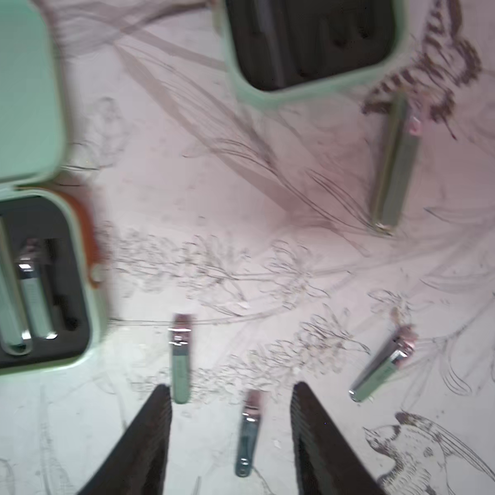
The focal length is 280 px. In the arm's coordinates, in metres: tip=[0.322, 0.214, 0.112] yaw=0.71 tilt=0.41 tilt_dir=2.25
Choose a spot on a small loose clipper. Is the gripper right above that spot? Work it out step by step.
Small loose clipper: pixel (249, 432)
Where the gripper would land: (232, 311)
Offset right in the image ≈ 0.013 m
Offset up in the image ≈ -0.085 m
Image right, in the arm's axes = (cos(yaw), sin(yaw)) = (cos(0.71), sin(0.71)) = (0.758, 0.652)
Image up, in the arm's axes = (-sin(yaw), cos(yaw)) = (-0.652, 0.758)
Move = offset right × image right + offset up × image up = 0.013 × (0.758, 0.652) + (-0.085) × (-0.652, 0.758) = (0.065, -0.056) m
Target = tip + move = (0.322, 0.214) + (0.065, -0.056) = (0.387, 0.158) m
Distance to move = √(0.065² + (-0.056)²) = 0.086 m
Lined up (within 0.02 m)? 0.086 ≥ 0.02, so no
